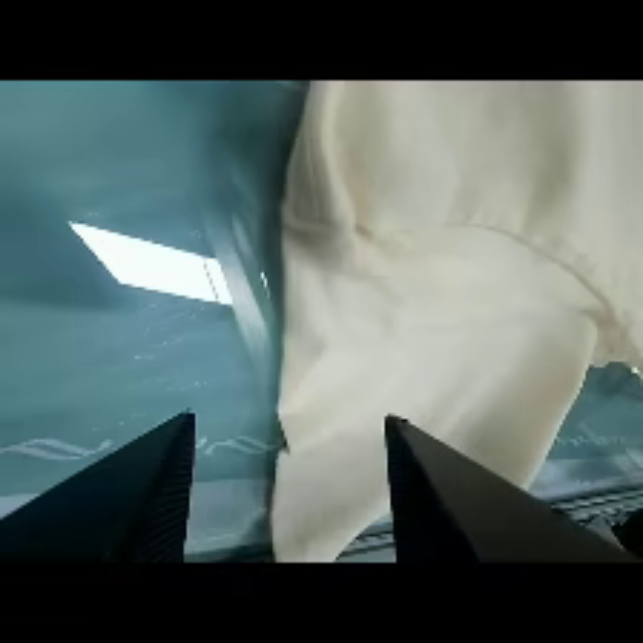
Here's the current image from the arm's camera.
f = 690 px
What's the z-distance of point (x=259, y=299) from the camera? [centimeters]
21.3
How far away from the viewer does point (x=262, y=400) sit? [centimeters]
25.2
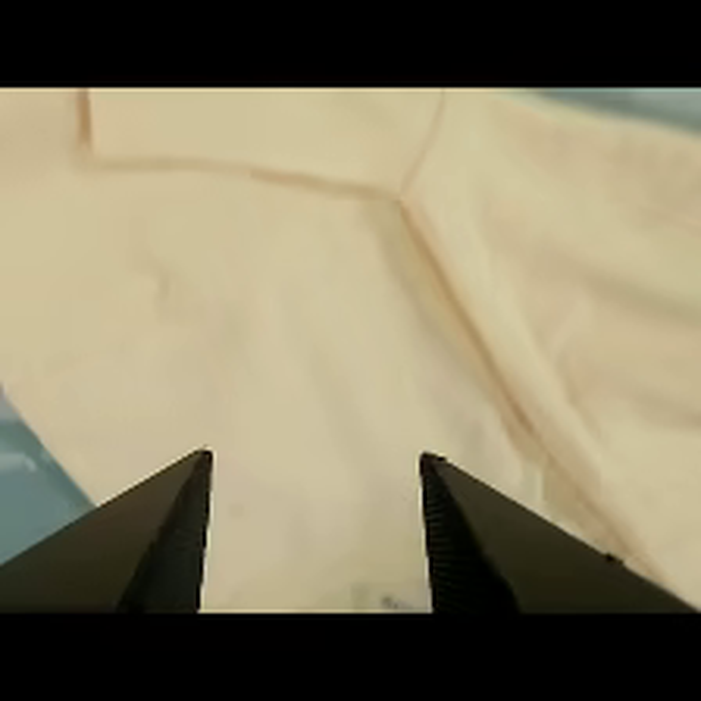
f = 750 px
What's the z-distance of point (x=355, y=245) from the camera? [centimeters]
28.5
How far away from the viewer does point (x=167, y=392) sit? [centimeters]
29.0
